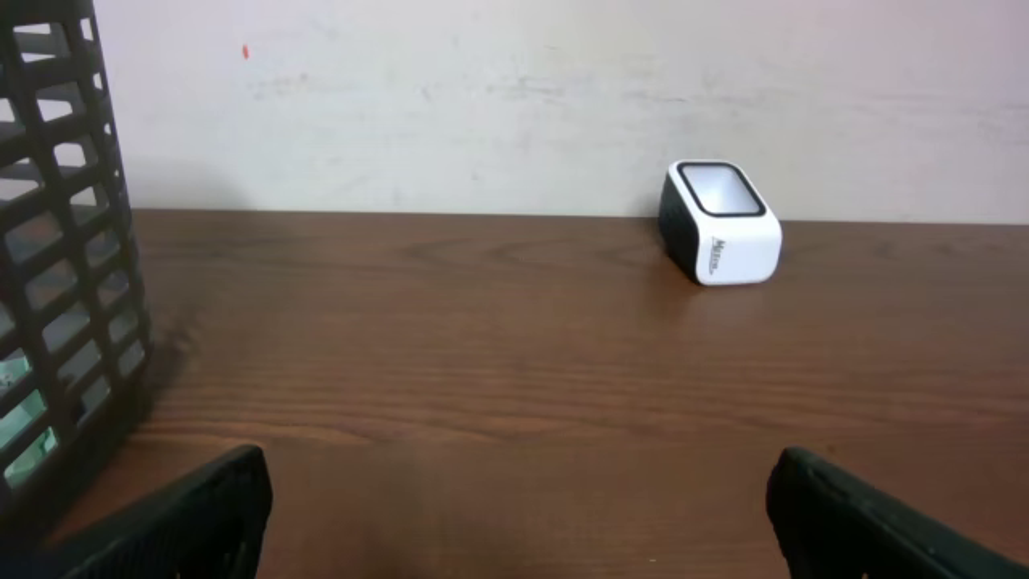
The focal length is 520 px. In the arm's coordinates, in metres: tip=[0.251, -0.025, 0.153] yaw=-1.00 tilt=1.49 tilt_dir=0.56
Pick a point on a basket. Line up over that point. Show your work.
Basket: pixel (76, 346)
Spot straight below the gripper: below the image
Error right in the image ≈ -0.202 m
Error up in the image ≈ 0.132 m
Image right, in the arm's axes = (cos(yaw), sin(yaw)) = (cos(-1.00), sin(-1.00)) = (0.540, -0.841)
Image up, in the arm's axes = (-sin(yaw), cos(yaw)) = (0.841, 0.540)
Move = error right × image right + error up × image up = -0.202 × (0.540, -0.841) + 0.132 × (0.841, 0.540) = (0.002, 0.241) m
Goal = tip + move = (0.251, -0.025) + (0.002, 0.241) = (0.253, 0.216) m
Length of the move = √(0.002² + 0.241²) = 0.241 m
Lined up to begin with (within 0.02 m)? 0.241 ≥ 0.02, so no
